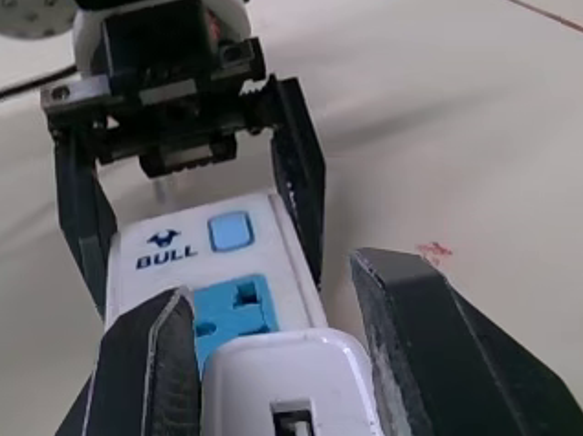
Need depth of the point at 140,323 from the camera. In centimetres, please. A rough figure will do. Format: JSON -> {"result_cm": 9}
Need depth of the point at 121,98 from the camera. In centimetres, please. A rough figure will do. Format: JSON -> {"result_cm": 23}
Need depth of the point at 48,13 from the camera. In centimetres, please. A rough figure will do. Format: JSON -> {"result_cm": 28}
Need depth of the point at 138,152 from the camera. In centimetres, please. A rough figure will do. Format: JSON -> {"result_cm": 25}
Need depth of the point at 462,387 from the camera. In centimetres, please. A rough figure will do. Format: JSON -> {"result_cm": 7}
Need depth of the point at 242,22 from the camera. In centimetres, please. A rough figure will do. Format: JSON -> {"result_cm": 26}
